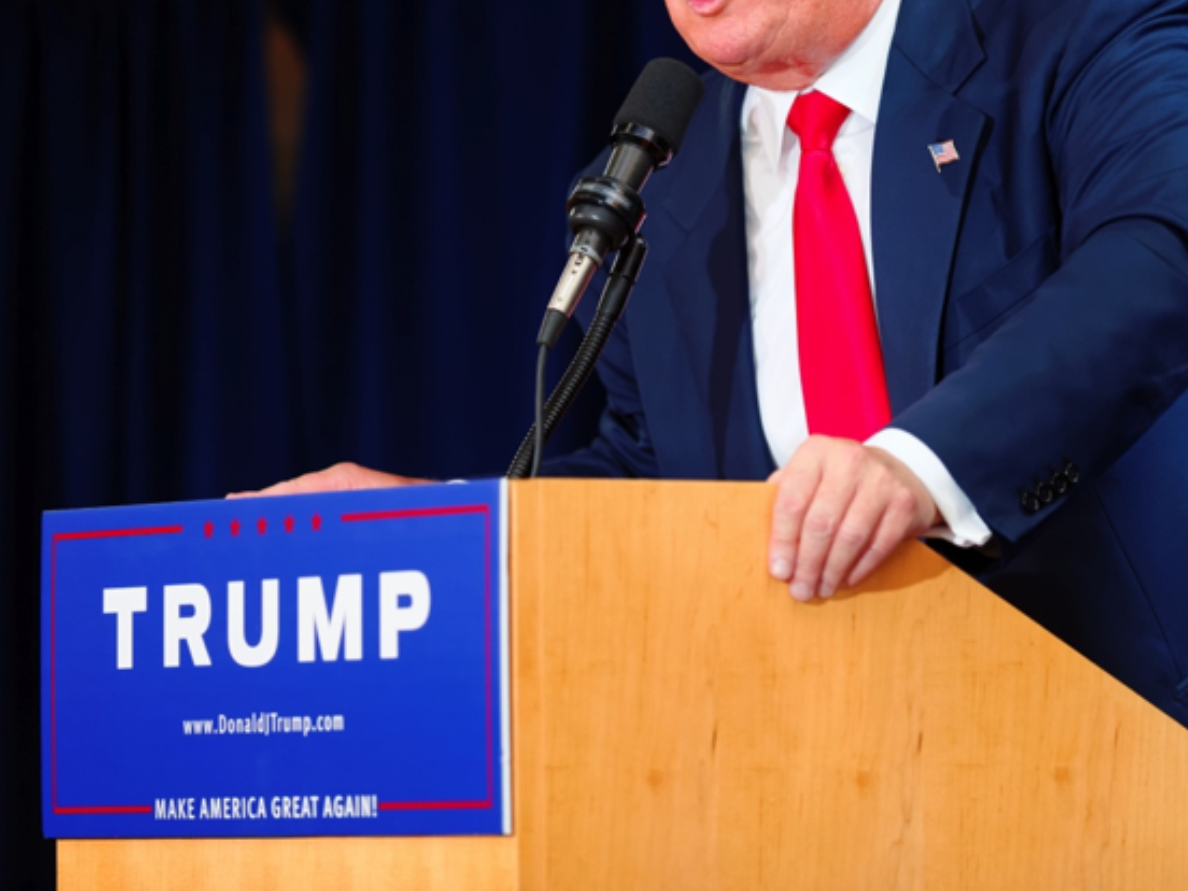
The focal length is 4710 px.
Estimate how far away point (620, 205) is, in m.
2.664
